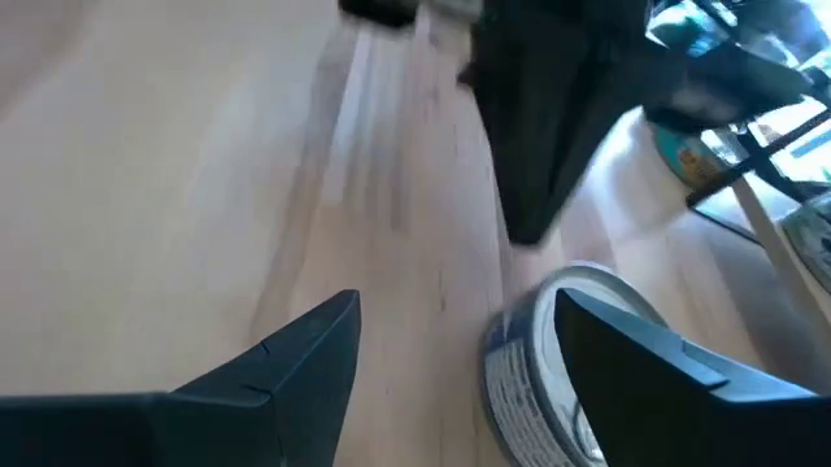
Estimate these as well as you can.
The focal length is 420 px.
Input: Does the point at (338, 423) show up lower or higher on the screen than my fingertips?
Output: Lower
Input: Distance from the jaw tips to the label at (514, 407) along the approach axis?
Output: 1.3 centimeters
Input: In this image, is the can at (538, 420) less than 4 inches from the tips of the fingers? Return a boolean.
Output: True
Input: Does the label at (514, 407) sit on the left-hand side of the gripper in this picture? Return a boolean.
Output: False
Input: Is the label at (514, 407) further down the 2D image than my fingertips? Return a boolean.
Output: True
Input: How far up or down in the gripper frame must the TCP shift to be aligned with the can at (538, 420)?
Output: Down: 4.4 centimeters
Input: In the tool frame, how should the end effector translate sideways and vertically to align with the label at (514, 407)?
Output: Right: 1.9 centimeters, down: 4.6 centimeters
